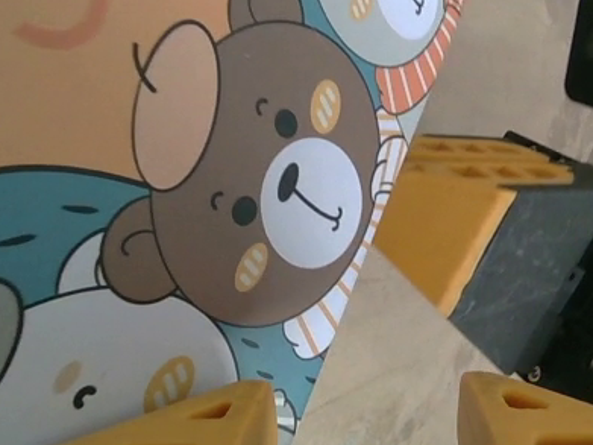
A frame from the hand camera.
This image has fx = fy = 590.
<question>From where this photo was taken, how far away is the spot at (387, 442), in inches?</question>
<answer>In camera coordinates, the spot at (387, 442) has a depth of 11.2 inches.</answer>
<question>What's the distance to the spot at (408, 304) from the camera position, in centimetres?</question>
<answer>Seen from the camera, the spot at (408, 304) lies at a depth of 27.5 centimetres.</answer>
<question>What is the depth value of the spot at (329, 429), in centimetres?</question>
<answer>The spot at (329, 429) is at a depth of 24.8 centimetres.</answer>
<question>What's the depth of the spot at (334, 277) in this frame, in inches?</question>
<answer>In this image, the depth of the spot at (334, 277) is roughly 4.3 inches.</answer>
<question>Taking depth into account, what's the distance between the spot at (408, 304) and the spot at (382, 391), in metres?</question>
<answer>distance from the spot at (408, 304) to the spot at (382, 391) is roughly 0.041 metres</answer>
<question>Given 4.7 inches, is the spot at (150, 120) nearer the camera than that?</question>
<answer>yes</answer>
